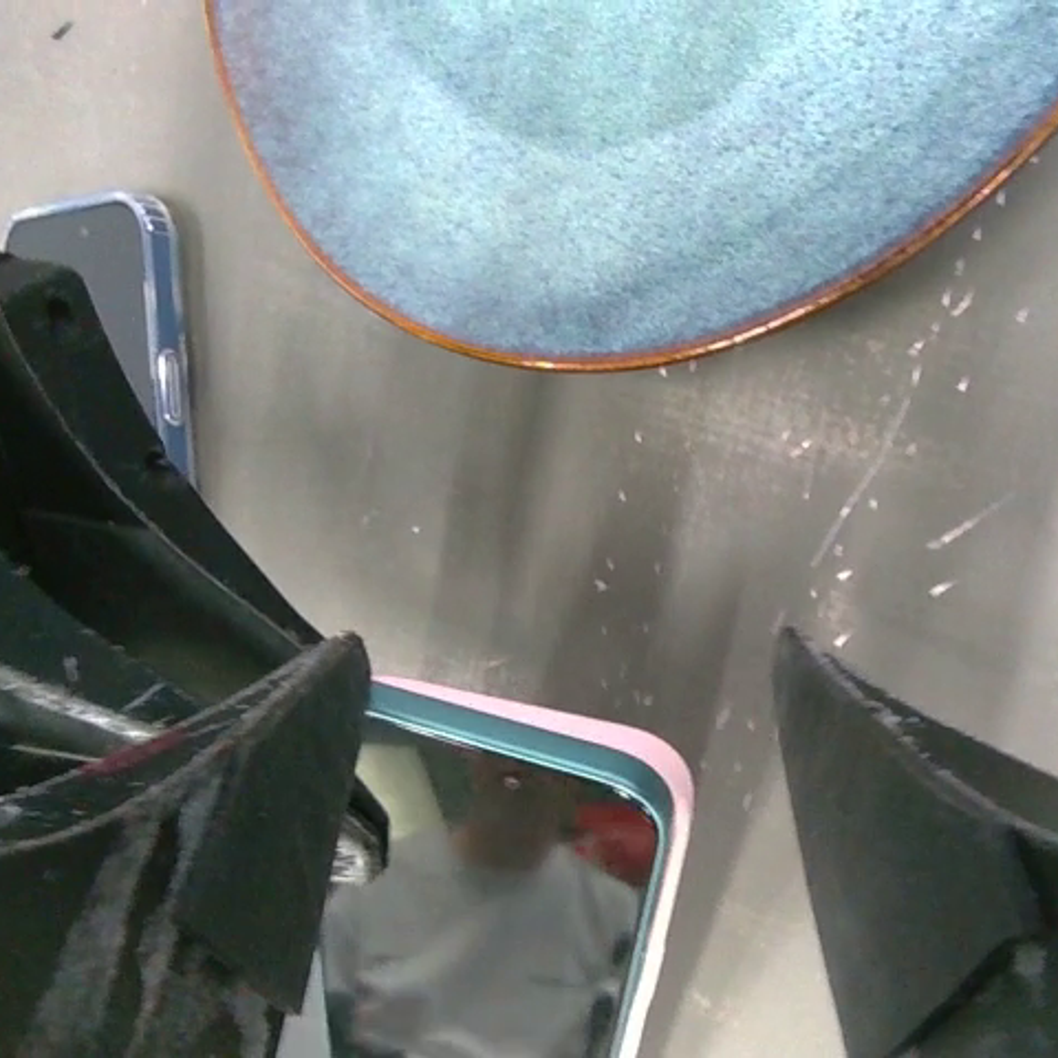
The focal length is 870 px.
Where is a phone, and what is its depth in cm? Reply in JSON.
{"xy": [508, 937], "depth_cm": 17.1}
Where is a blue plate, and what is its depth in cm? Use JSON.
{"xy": [545, 181], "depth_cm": 18.6}
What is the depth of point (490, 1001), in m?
0.185
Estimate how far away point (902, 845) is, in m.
0.091
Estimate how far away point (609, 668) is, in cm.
20.6
